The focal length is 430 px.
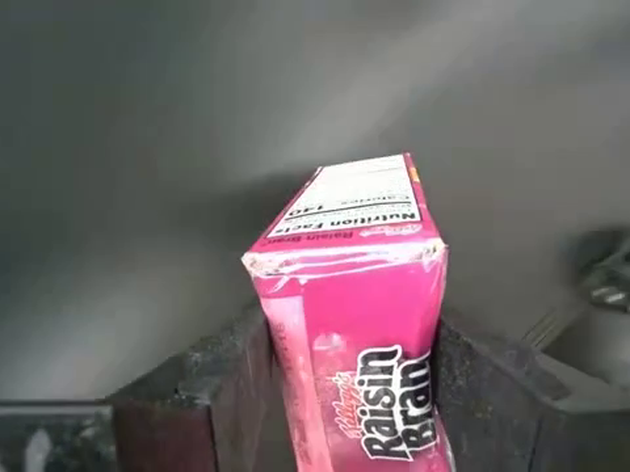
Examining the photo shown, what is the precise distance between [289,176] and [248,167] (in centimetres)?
2.6

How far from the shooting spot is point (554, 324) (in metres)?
0.331

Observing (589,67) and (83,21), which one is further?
(589,67)

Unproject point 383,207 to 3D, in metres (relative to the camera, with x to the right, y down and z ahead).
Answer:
(0.016, -0.007, 0.101)

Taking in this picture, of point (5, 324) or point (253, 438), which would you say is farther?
point (5, 324)

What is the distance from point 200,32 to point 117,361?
21.0cm

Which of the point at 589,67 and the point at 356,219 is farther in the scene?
the point at 589,67

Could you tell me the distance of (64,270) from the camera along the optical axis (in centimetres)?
25.3

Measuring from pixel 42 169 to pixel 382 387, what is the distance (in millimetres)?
241

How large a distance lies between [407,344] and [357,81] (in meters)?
0.223

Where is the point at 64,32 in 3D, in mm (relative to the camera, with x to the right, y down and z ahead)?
(-140, -114, 234)

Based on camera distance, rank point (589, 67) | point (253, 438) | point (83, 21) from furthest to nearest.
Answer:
point (589, 67) > point (83, 21) > point (253, 438)

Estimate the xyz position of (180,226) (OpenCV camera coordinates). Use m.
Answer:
(-0.084, -0.006, 0.263)

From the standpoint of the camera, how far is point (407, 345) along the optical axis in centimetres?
8.5

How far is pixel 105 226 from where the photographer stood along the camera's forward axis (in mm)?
254

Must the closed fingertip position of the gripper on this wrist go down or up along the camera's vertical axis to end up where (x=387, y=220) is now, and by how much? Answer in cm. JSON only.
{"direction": "up", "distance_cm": 2.3}

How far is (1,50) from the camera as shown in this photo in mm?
229

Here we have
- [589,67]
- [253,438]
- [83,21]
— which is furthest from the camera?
[589,67]

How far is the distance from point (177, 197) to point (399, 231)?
0.204 metres

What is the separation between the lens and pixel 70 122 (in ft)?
0.793

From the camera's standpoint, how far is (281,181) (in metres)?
0.272

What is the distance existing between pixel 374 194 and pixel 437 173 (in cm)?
19.6

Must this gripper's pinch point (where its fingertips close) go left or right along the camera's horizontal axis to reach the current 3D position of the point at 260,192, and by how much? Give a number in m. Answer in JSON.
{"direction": "left", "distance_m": 0.043}

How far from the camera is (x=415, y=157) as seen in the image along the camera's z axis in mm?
289

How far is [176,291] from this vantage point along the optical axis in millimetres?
269

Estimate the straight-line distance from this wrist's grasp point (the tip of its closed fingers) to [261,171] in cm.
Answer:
17.5

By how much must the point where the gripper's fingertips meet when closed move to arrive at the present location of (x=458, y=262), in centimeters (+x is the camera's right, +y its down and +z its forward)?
(9.5, -0.1, 19.8)
